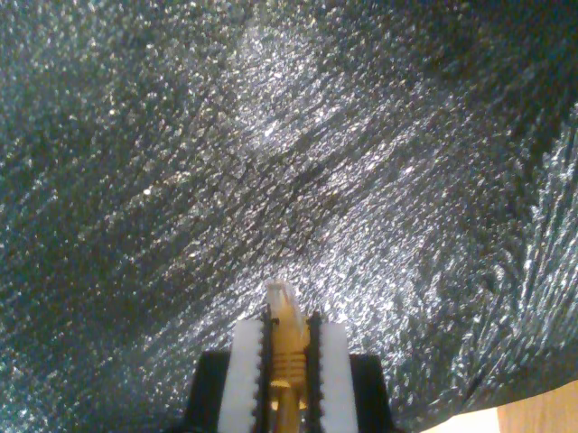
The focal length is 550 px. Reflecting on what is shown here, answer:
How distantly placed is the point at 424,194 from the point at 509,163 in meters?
0.047

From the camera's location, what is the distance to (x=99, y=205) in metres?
0.268

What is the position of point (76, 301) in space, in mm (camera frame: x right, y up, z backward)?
(-110, -44, -277)

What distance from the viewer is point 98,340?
0.926 feet

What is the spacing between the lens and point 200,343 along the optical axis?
28.9 cm

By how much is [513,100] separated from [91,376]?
0.846 ft

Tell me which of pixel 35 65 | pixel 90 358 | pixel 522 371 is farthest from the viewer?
pixel 522 371

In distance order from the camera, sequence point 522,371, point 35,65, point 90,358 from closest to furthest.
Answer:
point 35,65 → point 90,358 → point 522,371

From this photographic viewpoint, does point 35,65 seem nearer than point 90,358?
Yes

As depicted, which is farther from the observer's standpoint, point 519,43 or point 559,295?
point 559,295

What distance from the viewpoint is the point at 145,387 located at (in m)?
0.291

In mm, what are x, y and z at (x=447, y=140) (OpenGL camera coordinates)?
(78, 38, -282)

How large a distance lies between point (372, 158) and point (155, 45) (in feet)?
0.385

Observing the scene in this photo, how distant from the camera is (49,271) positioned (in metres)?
0.272

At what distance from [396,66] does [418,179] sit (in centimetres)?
5.8

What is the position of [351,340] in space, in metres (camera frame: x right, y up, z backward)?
(0.030, -0.068, -0.296)

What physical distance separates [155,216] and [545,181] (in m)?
0.203

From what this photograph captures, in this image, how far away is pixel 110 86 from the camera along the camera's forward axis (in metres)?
0.256

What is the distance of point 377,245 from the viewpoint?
29.0cm

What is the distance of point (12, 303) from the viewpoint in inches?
10.73

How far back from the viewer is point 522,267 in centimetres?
30.3

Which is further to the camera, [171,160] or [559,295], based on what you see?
[559,295]

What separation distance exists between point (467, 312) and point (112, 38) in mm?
228
